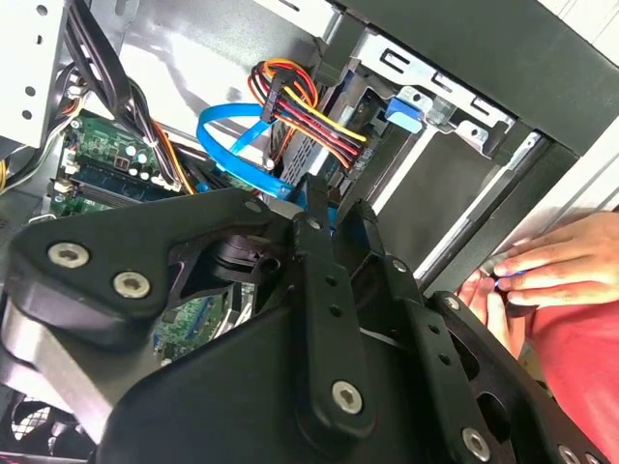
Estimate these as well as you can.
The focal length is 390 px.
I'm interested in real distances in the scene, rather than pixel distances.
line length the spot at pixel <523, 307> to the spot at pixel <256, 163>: 33 centimetres
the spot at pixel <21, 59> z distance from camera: 14 centimetres
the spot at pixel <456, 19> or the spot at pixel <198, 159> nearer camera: the spot at pixel <456, 19>
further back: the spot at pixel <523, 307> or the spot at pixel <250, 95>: the spot at pixel <523, 307>
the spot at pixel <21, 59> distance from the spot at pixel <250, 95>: 19 centimetres
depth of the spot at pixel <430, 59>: 15 centimetres
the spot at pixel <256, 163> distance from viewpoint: 34 centimetres
